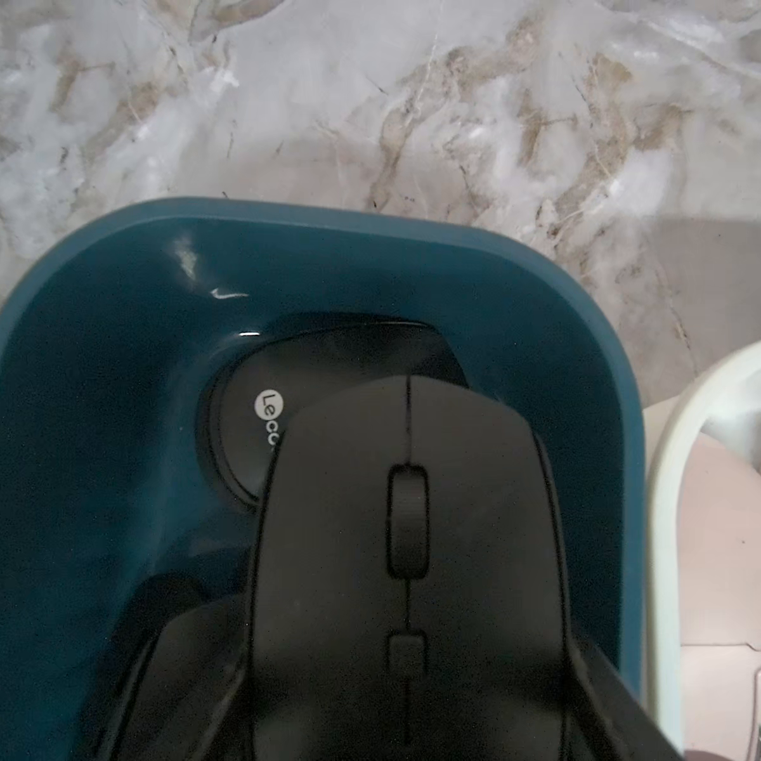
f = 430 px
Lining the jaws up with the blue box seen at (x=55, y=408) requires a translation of 4in to the left and 1in up.
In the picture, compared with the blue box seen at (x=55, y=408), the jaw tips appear lower.
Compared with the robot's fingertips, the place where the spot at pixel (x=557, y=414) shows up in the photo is higher.
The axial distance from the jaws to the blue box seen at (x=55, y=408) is 2in.
